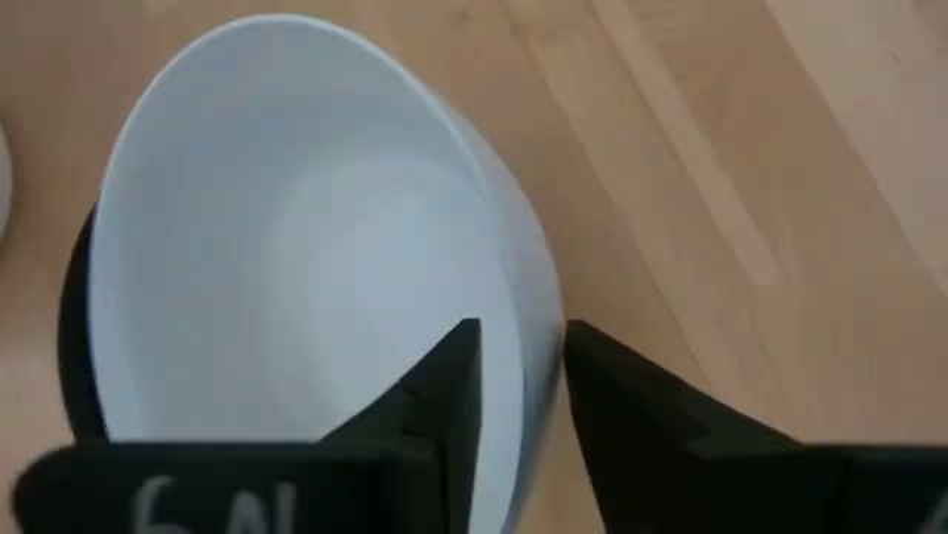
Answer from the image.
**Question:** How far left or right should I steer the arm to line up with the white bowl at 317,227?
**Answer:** Roughly 6.8 cm to the left.

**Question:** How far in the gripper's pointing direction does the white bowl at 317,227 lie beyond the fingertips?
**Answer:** Approximately 7.1 cm.

